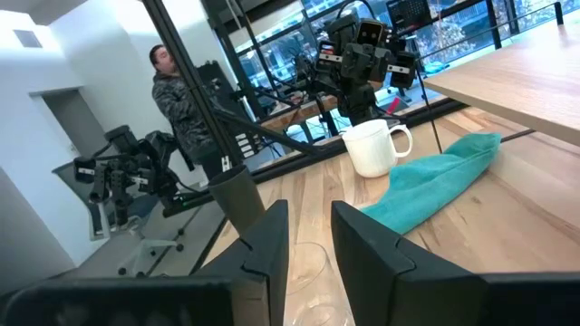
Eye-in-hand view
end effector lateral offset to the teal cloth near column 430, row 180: Right: 8.0 in.
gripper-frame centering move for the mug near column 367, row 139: Right: 5.1 in, down: 3.6 in.
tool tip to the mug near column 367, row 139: 17.4 in.
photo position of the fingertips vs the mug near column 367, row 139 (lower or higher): Lower.
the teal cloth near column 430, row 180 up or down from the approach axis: Down.
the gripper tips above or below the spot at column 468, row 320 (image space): Above.
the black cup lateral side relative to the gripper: Left.
